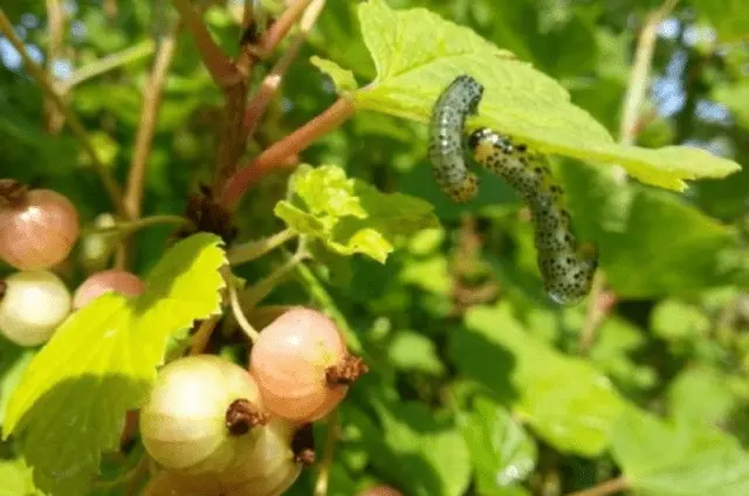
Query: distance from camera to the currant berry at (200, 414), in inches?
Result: 4.9
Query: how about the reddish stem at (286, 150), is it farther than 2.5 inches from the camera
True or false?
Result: true
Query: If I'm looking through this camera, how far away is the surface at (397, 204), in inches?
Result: 5.7
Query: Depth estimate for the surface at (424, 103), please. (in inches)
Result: 5.5
